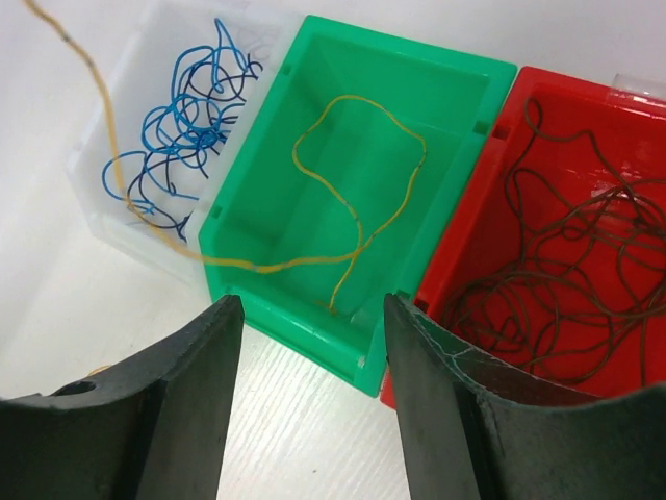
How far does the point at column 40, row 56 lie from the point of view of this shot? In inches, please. 17.0
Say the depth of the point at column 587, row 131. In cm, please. 21.2
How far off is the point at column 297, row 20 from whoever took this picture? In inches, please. 10.1
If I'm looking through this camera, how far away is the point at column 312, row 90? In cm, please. 27.0
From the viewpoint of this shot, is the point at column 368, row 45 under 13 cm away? No.
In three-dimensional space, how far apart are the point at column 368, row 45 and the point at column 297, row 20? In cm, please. 4.9
